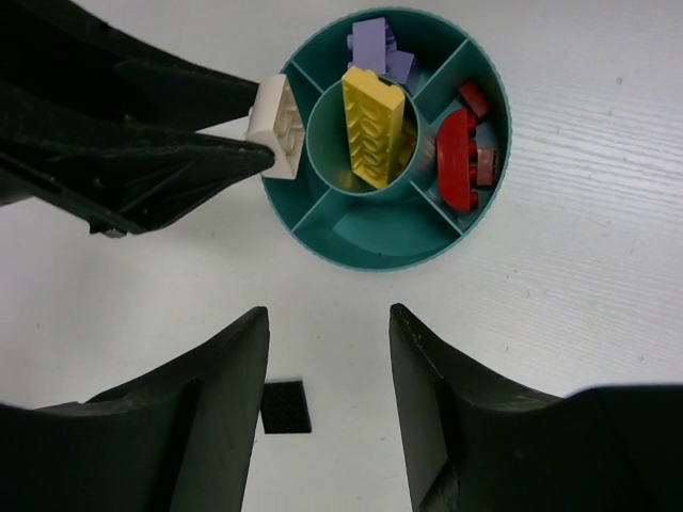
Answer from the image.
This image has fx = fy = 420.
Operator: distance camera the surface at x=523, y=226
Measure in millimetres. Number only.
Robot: 306
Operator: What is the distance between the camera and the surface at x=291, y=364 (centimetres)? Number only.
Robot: 37.9
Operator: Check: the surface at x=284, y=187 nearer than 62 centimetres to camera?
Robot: yes
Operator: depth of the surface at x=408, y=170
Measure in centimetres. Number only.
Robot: 21.4
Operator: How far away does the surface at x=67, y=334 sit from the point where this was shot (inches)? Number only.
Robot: 18.5
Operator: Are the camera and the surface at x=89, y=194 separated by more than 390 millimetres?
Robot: no
